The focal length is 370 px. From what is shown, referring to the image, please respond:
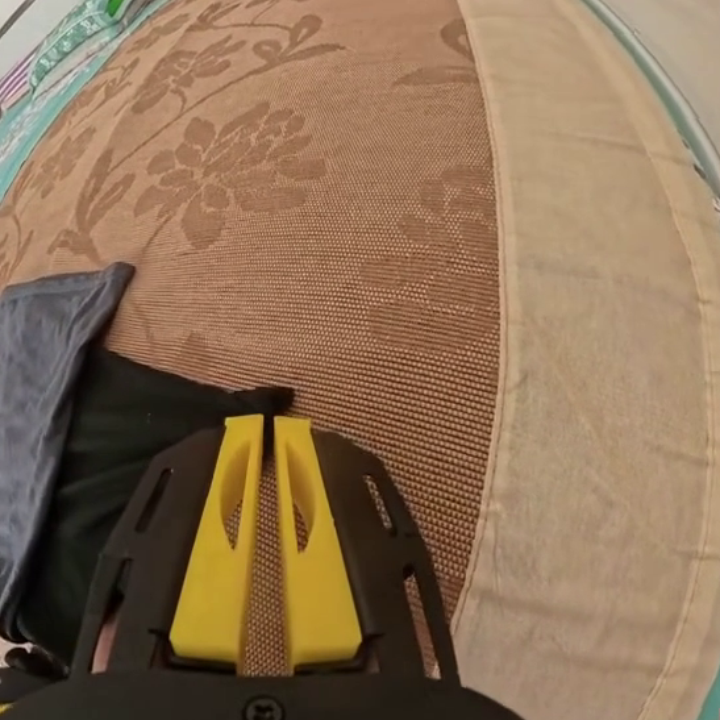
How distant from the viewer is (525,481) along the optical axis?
0.602ft

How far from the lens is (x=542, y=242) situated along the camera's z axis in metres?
0.230

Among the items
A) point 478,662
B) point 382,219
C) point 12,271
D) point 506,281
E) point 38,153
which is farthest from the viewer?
point 38,153

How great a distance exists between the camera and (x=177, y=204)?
35.1cm

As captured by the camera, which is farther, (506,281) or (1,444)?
(1,444)

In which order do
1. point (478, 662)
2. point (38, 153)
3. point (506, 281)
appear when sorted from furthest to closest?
1. point (38, 153)
2. point (506, 281)
3. point (478, 662)

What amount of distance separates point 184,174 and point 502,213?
13.21 inches

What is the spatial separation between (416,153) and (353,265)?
0.119 meters

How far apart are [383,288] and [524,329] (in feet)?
0.302

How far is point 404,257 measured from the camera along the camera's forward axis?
0.831 feet

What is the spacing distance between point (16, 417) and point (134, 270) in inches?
9.33

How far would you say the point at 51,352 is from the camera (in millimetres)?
317

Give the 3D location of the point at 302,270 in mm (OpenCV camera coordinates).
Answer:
(-41, -67, 271)

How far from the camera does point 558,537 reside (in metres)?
0.168

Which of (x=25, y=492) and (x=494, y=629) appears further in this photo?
(x=25, y=492)

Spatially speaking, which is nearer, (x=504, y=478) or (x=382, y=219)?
(x=504, y=478)

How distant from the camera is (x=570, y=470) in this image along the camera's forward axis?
0.179 m

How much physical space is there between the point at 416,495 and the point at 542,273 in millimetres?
155

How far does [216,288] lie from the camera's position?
11.34 inches

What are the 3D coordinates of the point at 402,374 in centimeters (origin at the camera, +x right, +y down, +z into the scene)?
(2.5, 0.8, 22.3)

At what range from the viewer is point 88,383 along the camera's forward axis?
0.952 ft

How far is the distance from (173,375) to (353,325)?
14.9 centimetres

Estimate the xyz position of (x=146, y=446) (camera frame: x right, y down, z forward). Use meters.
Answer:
(-0.164, 0.065, 0.246)
